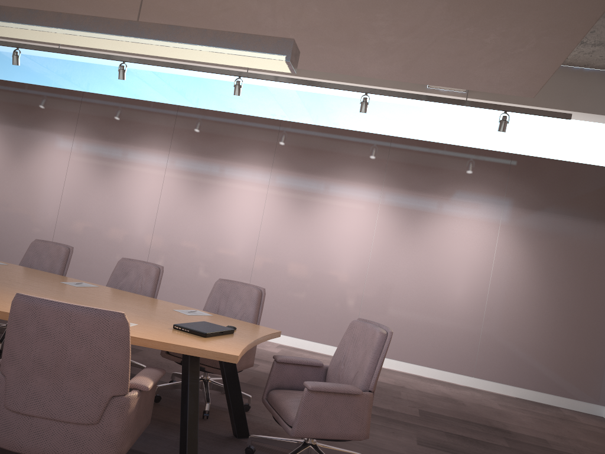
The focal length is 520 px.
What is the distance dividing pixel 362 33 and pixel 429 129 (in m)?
3.39

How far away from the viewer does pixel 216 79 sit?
311 inches

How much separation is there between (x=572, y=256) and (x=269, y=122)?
433 centimetres

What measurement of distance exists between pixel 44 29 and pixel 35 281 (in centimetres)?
171

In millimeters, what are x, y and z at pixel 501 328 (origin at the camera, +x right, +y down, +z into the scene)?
(2517, 1283, 6634)

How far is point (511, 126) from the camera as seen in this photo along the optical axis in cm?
711

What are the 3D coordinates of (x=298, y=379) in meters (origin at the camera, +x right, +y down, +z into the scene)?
(-0.03, 1.00, 3.42)

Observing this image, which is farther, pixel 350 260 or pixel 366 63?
pixel 350 260

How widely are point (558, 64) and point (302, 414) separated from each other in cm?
324

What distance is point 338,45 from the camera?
448 centimetres

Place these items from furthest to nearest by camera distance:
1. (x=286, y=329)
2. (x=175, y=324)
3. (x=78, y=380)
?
1. (x=286, y=329)
2. (x=175, y=324)
3. (x=78, y=380)

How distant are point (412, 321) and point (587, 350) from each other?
6.99ft

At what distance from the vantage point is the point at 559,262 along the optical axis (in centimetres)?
657

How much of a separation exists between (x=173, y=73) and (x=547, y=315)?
248 inches

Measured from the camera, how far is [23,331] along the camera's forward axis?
2.09 meters

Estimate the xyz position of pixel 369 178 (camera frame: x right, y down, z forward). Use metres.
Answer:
(0.90, -0.65, 7.06)

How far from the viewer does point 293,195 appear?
7228mm

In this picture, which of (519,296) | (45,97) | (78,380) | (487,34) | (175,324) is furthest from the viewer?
(45,97)

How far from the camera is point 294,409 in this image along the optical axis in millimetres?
2971

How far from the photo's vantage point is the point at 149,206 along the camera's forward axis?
7588 millimetres

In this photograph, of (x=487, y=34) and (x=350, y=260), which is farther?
(x=350, y=260)

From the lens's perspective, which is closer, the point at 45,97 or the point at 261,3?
the point at 261,3

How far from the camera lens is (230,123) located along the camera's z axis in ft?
24.5
